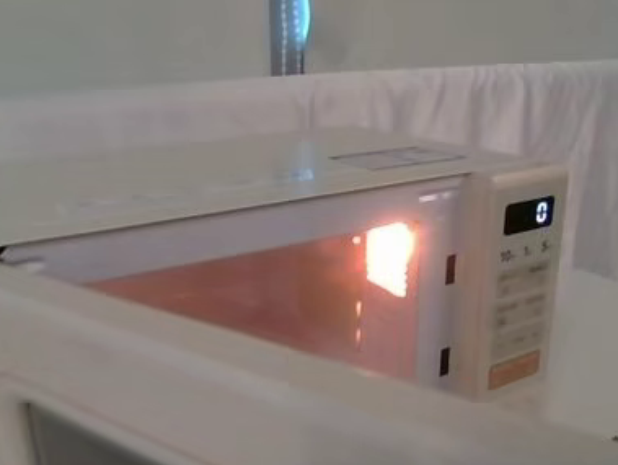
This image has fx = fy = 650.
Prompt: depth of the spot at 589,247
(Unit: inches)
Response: 43.2 inches

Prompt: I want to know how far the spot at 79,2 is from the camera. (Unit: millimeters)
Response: 876 millimeters

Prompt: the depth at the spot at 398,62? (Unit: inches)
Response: 45.2 inches

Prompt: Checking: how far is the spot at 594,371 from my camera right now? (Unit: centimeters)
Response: 66.4 centimeters

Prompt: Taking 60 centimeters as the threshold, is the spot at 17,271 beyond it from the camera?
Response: nope

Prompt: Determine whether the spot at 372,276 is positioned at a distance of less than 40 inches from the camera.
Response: yep

